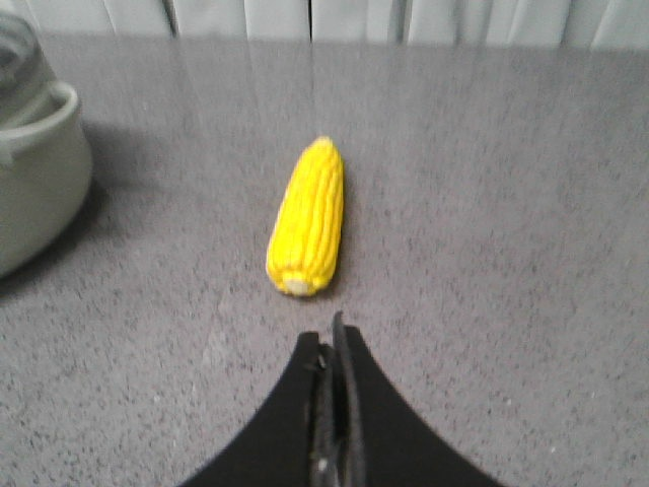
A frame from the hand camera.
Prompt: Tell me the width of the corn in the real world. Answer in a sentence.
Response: To grasp the corn, the gripper must open about 4.9 cm.

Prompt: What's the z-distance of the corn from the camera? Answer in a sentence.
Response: Along the camera's viewing axis, the corn is 35.9 cm out.

